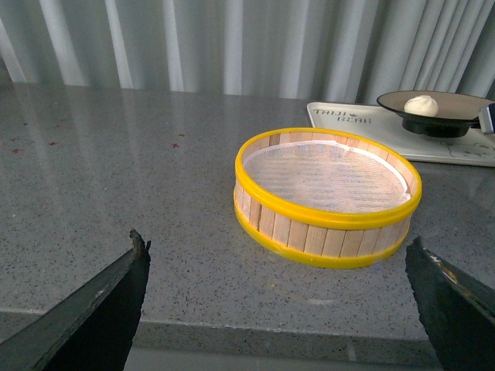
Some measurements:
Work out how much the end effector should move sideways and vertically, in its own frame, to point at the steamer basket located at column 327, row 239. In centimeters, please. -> right by 6.8 and down by 11.9
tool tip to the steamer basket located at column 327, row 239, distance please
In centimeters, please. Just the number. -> 20.7
